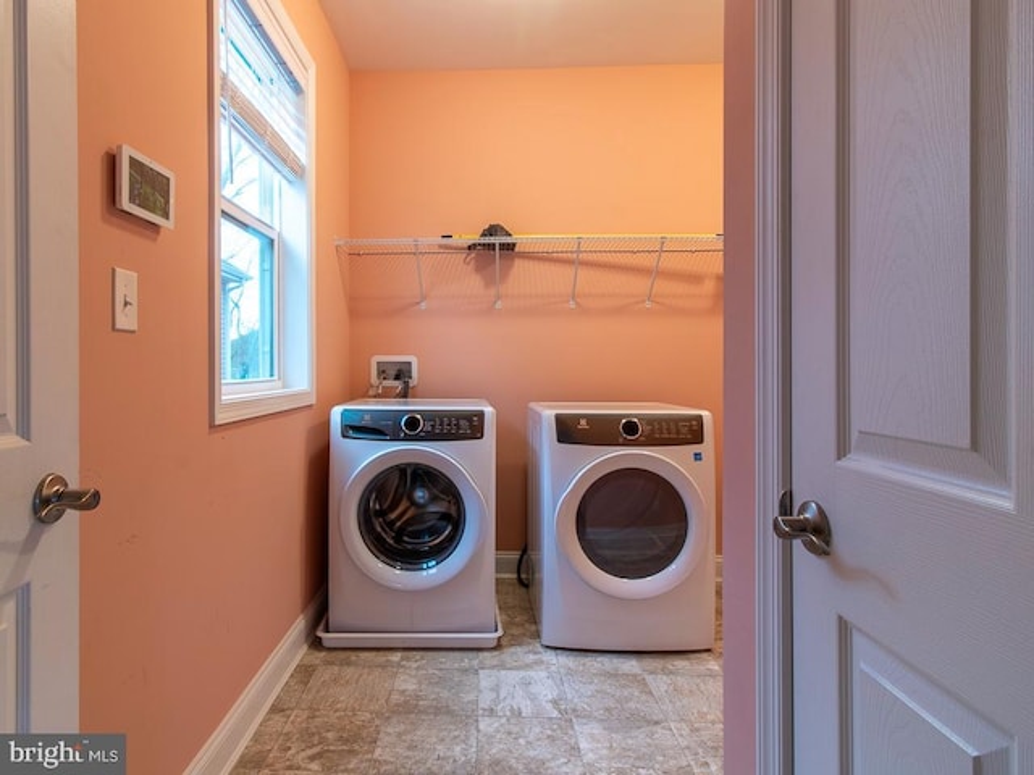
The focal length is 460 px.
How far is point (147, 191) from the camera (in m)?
0.905
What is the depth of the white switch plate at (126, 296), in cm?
86.5
